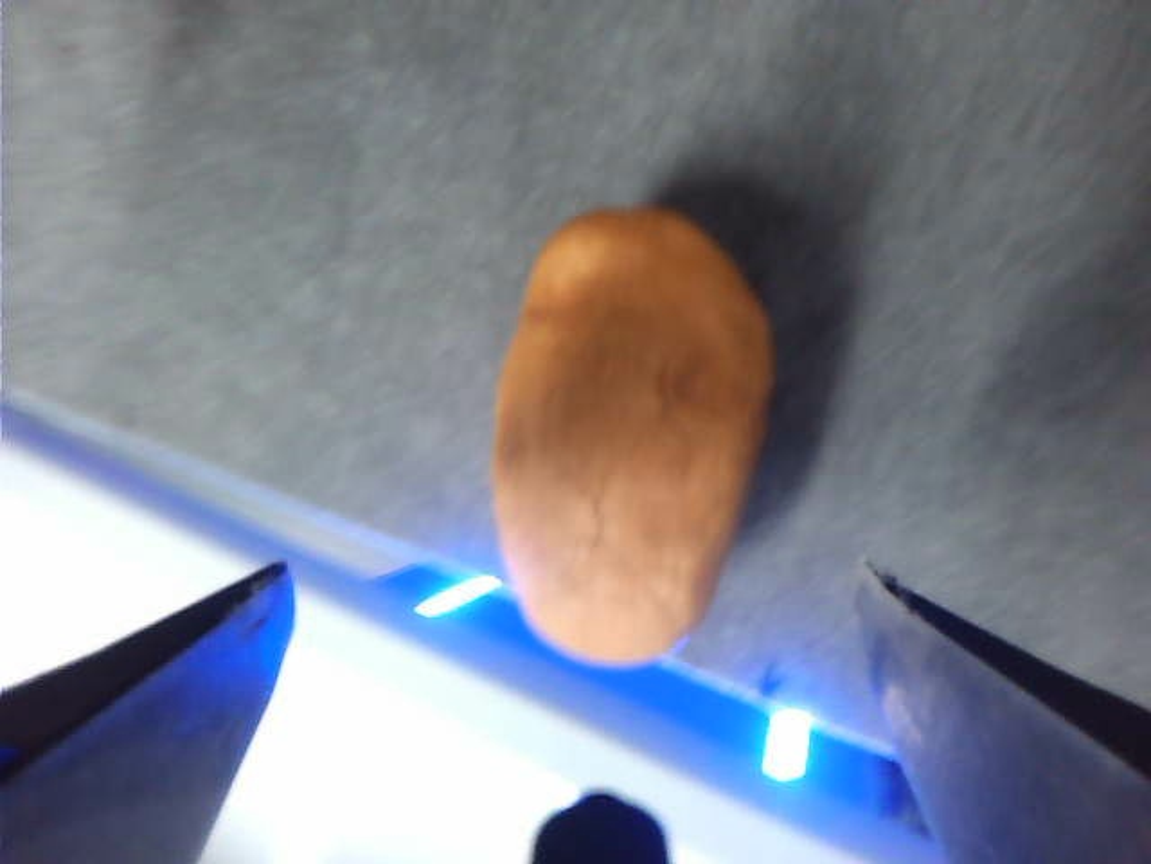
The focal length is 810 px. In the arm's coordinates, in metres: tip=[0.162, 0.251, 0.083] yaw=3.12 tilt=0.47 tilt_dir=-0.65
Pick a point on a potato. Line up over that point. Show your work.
Potato: pixel (633, 434)
Going straight down, the gripper lands at: (638, 550)
Gap right in the picture ≈ 0.000 m
Gap up in the picture ≈ 0.023 m
Picture right, in the arm's axes = (cos(yaw), sin(yaw)) = (cos(3.12), sin(3.12)) = (-1.000, 0.022)
Picture up, in the arm's axes = (-sin(yaw), cos(yaw)) = (-0.022, -1.000)
Move = gap right · picture right + gap up · picture up = 0.000 · (-1.000, 0.022) + 0.023 · (-0.022, -1.000) = (-0.001, -0.023) m
Goal = tip + move = (0.162, 0.251) + (-0.001, -0.023) = (0.161, 0.228) m
Length of the move = √((-0.001)² + (-0.023)²) = 0.023 m
Lined up before moving (within 0.02 m)? 0.023 ≥ 0.02, so no
